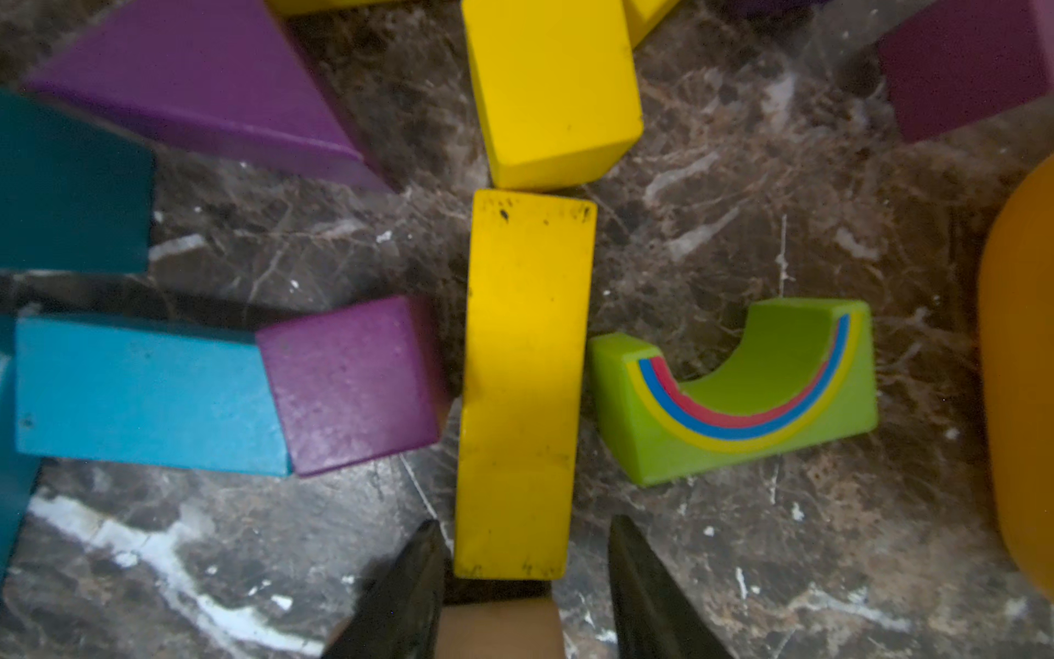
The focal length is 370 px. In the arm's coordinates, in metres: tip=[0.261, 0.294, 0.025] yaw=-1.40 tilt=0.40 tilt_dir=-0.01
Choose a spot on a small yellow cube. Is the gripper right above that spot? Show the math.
Small yellow cube: at (550, 51)
Spot straight below the gripper: (527, 537)
Gap right in the image ≈ 0.002 m
Gap up in the image ≈ 0.100 m
Image right, in the arm's axes = (cos(yaw), sin(yaw)) = (cos(-1.40), sin(-1.40)) = (0.170, -0.985)
Image up, in the arm's axes = (-sin(yaw), cos(yaw)) = (0.985, 0.170)
Move = gap right × image right + gap up × image up = 0.002 × (0.170, -0.985) + 0.100 × (0.985, 0.170) = (0.099, 0.015) m
Goal = tip + move = (0.261, 0.294) + (0.099, 0.015) = (0.360, 0.309) m
Length of the move = √(0.099² + 0.015²) = 0.100 m
Lined up (within 0.02 m)? 0.100 ≥ 0.02, so no
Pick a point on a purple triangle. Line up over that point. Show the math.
Purple triangle: at (195, 72)
Spot straight below the gripper: (527, 537)
Gap right in the image ≈ -0.060 m
Gap up in the image ≈ 0.094 m
Image right, in the arm's axes = (cos(yaw), sin(yaw)) = (cos(-1.40), sin(-1.40)) = (0.170, -0.985)
Image up, in the arm's axes = (-sin(yaw), cos(yaw)) = (0.985, 0.170)
Move = gap right × image right + gap up × image up = -0.060 × (0.170, -0.985) + 0.094 × (0.985, 0.170) = (0.082, 0.075) m
Goal = tip + move = (0.261, 0.294) + (0.082, 0.075) = (0.343, 0.369) m
Length of the move = √(0.082² + 0.075²) = 0.111 m
Lined up already (within 0.02 m)? 0.111 ≥ 0.02, so no
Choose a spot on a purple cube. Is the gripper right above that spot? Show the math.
Purple cube: at (353, 367)
Spot straight below the gripper: (527, 537)
Gap right in the image ≈ -0.036 m
Gap up in the image ≈ 0.045 m
Image right, in the arm's axes = (cos(yaw), sin(yaw)) = (cos(-1.40), sin(-1.40)) = (0.170, -0.985)
Image up, in the arm's axes = (-sin(yaw), cos(yaw)) = (0.985, 0.170)
Move = gap right × image right + gap up × image up = -0.036 × (0.170, -0.985) + 0.045 × (0.985, 0.170) = (0.038, 0.043) m
Goal = tip + move = (0.261, 0.294) + (0.038, 0.043) = (0.299, 0.337) m
Length of the move = √(0.038² + 0.043²) = 0.057 m
Lined up (within 0.02 m)? 0.057 ≥ 0.02, so no
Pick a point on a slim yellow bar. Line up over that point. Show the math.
Slim yellow bar: at (532, 232)
Spot straight below the gripper: (527, 537)
Gap right in the image ≈ 0.000 m
Gap up in the image ≈ 0.072 m
Image right, in the arm's axes = (cos(yaw), sin(yaw)) = (cos(-1.40), sin(-1.40)) = (0.170, -0.985)
Image up, in the arm's axes = (-sin(yaw), cos(yaw)) = (0.985, 0.170)
Move = gap right × image right + gap up × image up = 0.000 × (0.170, -0.985) + 0.072 × (0.985, 0.170) = (0.071, 0.012) m
Goal = tip + move = (0.261, 0.294) + (0.071, 0.012) = (0.332, 0.306) m
Length of the move = √(0.071² + 0.012²) = 0.072 m
Lined up already (within 0.02 m)? 0.072 ≥ 0.02, so no
